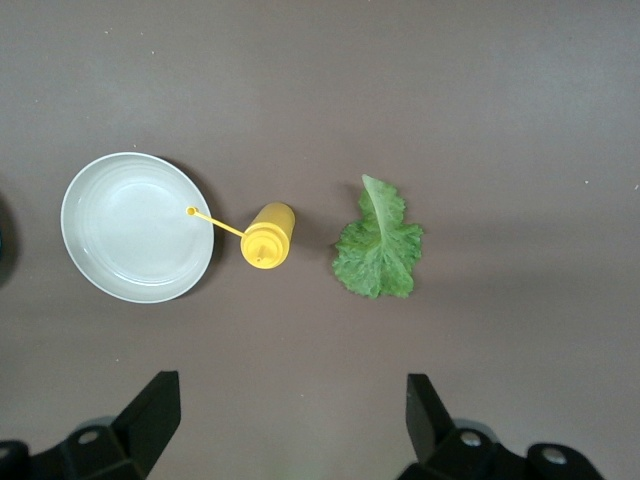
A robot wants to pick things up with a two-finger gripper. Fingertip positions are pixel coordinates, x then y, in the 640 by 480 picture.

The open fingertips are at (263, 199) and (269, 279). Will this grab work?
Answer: Yes

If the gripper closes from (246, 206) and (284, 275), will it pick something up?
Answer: Yes

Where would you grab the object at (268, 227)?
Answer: [[253, 270], [272, 205]]

